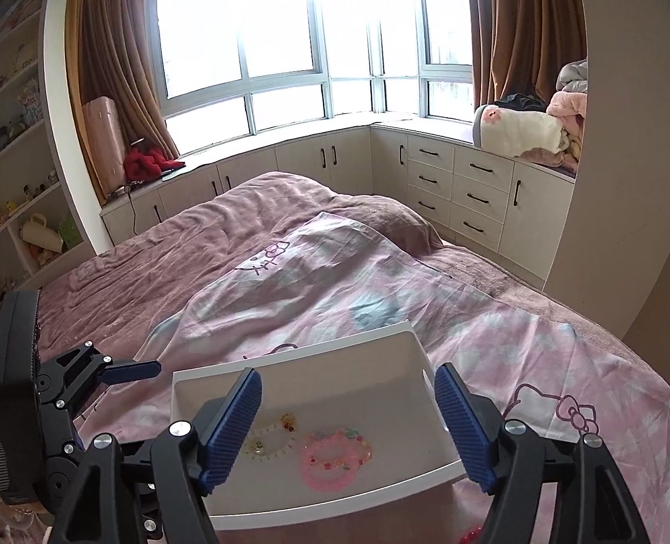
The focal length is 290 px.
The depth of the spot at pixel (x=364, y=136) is 1853 mm.
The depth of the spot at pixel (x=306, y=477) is 279 mm.
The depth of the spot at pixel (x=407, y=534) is 210 mm.
